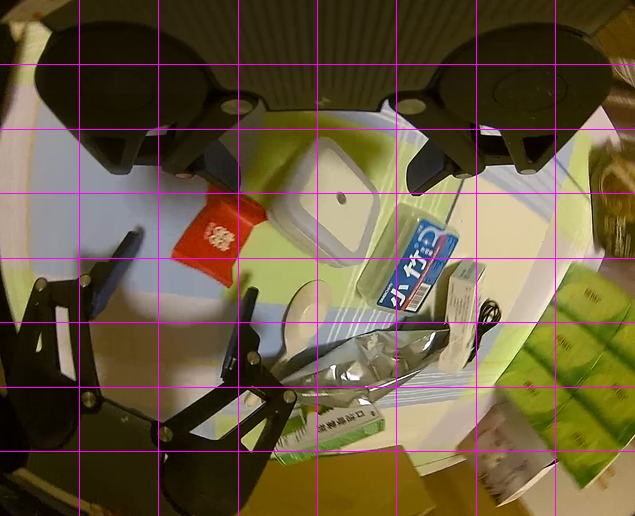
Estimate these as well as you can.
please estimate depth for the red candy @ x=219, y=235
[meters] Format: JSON {"result_m": 0.171}
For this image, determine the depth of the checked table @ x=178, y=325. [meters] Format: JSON {"result_m": 0.213}
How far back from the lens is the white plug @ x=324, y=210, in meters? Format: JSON {"result_m": 0.156}
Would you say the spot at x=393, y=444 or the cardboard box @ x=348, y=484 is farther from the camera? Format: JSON {"result": "spot at x=393, y=444"}
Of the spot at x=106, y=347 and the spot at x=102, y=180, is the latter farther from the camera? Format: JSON {"result": false}
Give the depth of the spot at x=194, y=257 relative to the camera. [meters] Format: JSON {"result_m": 0.179}
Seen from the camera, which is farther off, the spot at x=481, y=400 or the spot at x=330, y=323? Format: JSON {"result": "spot at x=481, y=400"}
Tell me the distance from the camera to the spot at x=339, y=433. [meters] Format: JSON {"result_m": 0.253}
